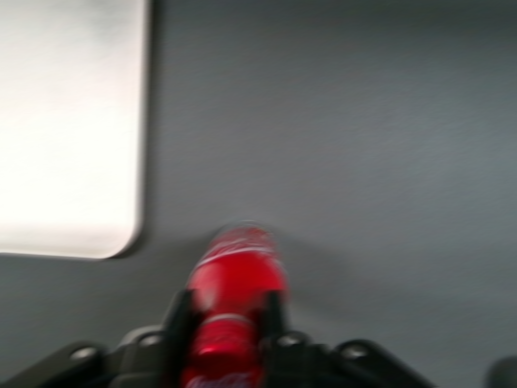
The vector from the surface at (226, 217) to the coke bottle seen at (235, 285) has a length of 13.2 cm.
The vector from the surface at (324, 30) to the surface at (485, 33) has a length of 12.6 cm.
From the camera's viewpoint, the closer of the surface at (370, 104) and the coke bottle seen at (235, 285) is the coke bottle seen at (235, 285).
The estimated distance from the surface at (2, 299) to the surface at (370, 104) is 34.2 cm.
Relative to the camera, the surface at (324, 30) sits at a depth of 28.9 cm.
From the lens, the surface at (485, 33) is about 28.9 cm away.
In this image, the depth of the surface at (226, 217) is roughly 29.8 cm.
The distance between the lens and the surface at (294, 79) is 29.1 cm.
